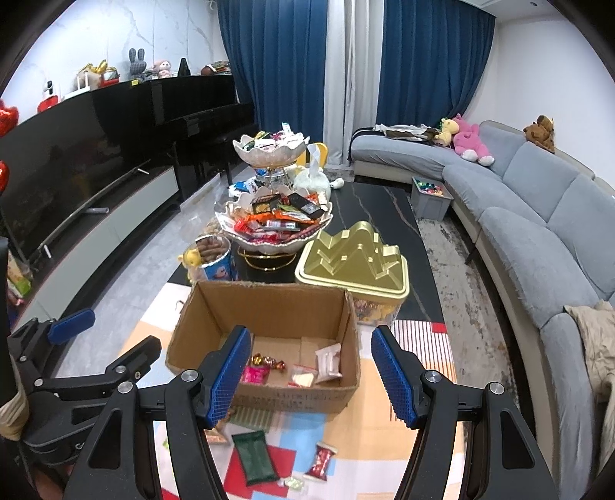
Prompt: How far off is pixel x=236, y=225 from whoever took this picture? Measure in feet.
Response: approx. 1.7 ft

Prompt: Pixel x=276, y=123 or pixel x=438, y=149, farther from camera?
Response: pixel x=276, y=123

Prompt: Distance of pixel x=359, y=119 from the lens? Measure in feet.
Response: approx. 7.1 ft

Prompt: what is distance between pixel x=264, y=221 and pixel x=236, y=225
Measure in feet.
Response: approx. 0.2 ft

Prompt: What's the depth of pixel x=339, y=138 in this frame? Measure in feet.
Response: approx. 7.4 ft

Prompt: If you measured straight from pixel x=359, y=119 to pixel x=276, y=123 with a ruler, what would you get? Measure in feet.
Response: approx. 3.0 ft

Prompt: How far from pixel x=438, y=149 is pixel x=369, y=131? Measure in feet.
Response: approx. 2.1 ft

